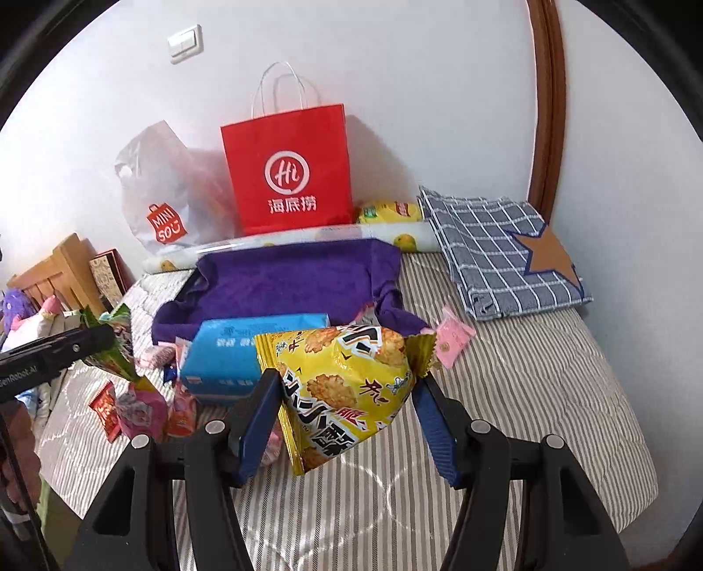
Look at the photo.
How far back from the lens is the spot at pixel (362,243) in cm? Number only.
45.9
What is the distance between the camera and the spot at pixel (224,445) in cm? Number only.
6.4
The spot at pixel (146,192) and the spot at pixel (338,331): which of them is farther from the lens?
spot at pixel (146,192)
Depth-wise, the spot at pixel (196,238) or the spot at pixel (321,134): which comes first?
spot at pixel (321,134)
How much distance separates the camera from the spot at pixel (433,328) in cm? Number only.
33.9
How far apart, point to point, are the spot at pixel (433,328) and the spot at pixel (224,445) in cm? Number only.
31.2
